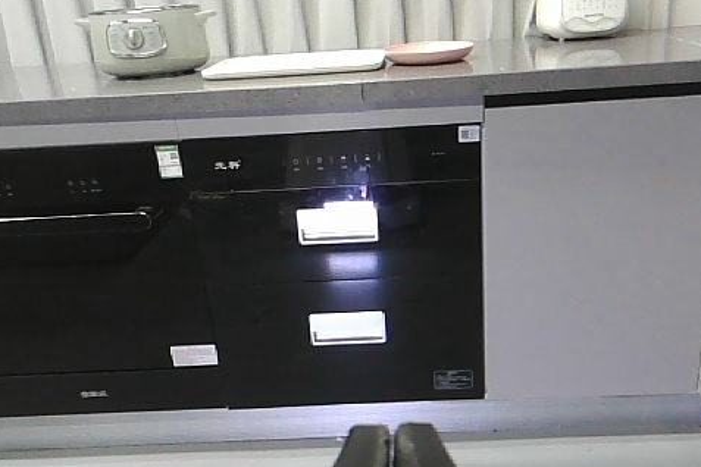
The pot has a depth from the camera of 1.51 m.
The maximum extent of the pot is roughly 0.24 m.
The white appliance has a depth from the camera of 1.68 m.
